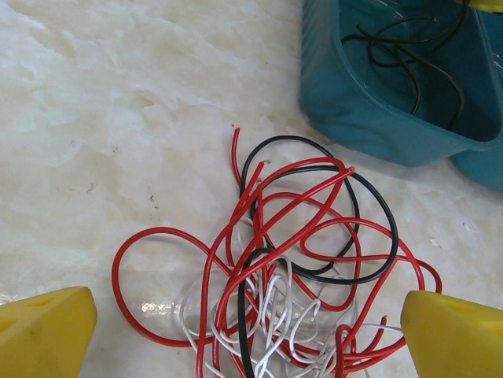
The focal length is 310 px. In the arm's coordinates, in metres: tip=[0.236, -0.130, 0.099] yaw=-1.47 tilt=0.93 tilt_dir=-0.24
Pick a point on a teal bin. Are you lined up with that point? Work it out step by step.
Teal bin: pixel (482, 167)
Where the gripper would land, going straight down: (183, 312)
Gap right in the image ≈ 0.258 m
Gap up in the image ≈ 0.127 m
Image right, in the arm's axes = (cos(yaw), sin(yaw)) = (cos(-1.47), sin(-1.47)) = (0.101, -0.995)
Image up, in the arm's axes = (-sin(yaw), cos(yaw)) = (0.995, 0.101)
Move = gap right × image right + gap up × image up = 0.258 × (0.101, -0.995) + 0.127 × (0.995, 0.101) = (0.152, -0.244) m
Goal = tip + move = (0.236, -0.130) + (0.152, -0.244) = (0.388, -0.374) m
Length of the move = √(0.152² + (-0.244)²) = 0.287 m
Lined up (within 0.02 m)? 0.287 ≥ 0.02, so no
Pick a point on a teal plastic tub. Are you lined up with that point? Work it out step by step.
Teal plastic tub: pixel (357, 101)
Where the gripper would land, going straight down: (183, 312)
Gap right in the image ≈ 0.089 m
Gap up in the image ≈ 0.127 m
Image right, in the arm's axes = (cos(yaw), sin(yaw)) = (cos(-1.47), sin(-1.47)) = (0.101, -0.995)
Image up, in the arm's axes = (-sin(yaw), cos(yaw)) = (0.995, 0.101)
Move = gap right × image right + gap up × image up = 0.089 × (0.101, -0.995) + 0.127 × (0.995, 0.101) = (0.135, -0.076) m
Goal = tip + move = (0.236, -0.130) + (0.135, -0.076) = (0.371, -0.206) m
Length of the move = √(0.135² + (-0.076)²) = 0.155 m
Lined up (within 0.02 m)? 0.155 ≥ 0.02, so no
